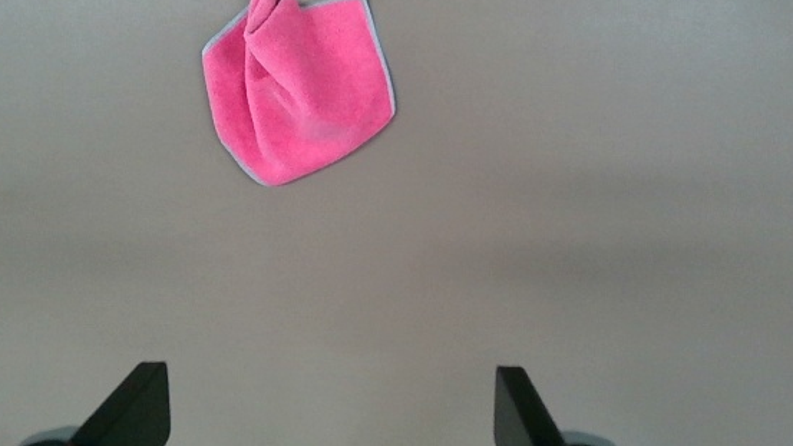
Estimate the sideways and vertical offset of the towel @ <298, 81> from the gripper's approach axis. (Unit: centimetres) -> Left 5.3 centimetres, up 10.5 centimetres.
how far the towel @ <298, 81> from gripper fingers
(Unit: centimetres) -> 37.3 centimetres.
